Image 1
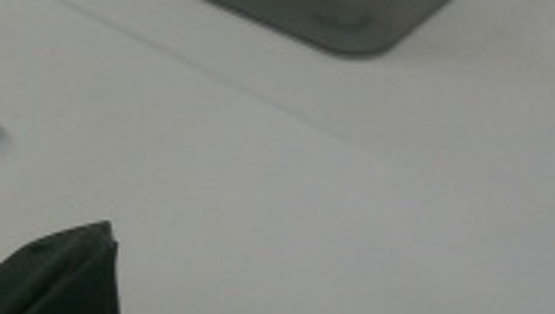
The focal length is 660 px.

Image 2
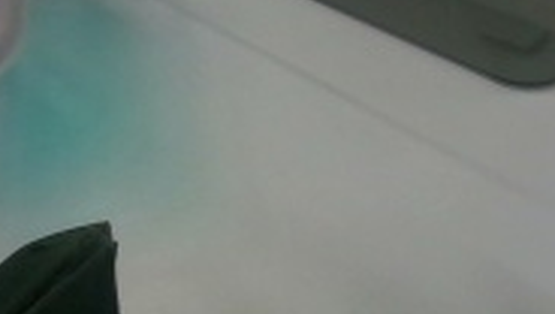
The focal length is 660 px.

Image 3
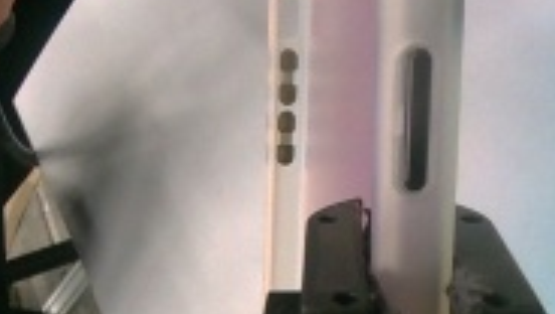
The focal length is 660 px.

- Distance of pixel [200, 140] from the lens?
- 33.8 cm
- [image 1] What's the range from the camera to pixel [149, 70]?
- 26.8 cm
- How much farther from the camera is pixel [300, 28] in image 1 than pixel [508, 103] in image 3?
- 5.5 cm
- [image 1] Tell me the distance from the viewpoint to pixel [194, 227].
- 20.5 cm
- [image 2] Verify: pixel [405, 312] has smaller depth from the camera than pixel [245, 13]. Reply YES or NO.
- YES
